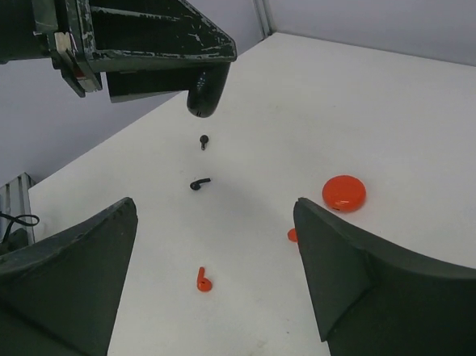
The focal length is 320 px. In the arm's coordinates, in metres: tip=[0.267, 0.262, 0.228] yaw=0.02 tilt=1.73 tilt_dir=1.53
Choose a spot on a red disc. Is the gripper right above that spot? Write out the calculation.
Red disc: at (343, 193)
Where the gripper would land: (296, 354)
Gap right in the image ~ 0.087 m
Gap up in the image ~ 0.156 m
Image right, in the arm's axes = (cos(yaw), sin(yaw)) = (cos(0.02), sin(0.02)) = (1.000, 0.020)
Image up, in the arm's axes = (-sin(yaw), cos(yaw)) = (-0.020, 1.000)
Move = gap right * image right + gap up * image up = 0.087 * (1.000, 0.020) + 0.156 * (-0.020, 1.000) = (0.084, 0.158) m
Target = tip + move = (0.267, 0.262) + (0.084, 0.158) = (0.351, 0.420) m
Distance to move = sqrt(0.084**2 + 0.158**2) = 0.179 m
Lined up (within 0.02 m)? 0.179 >= 0.02, so no
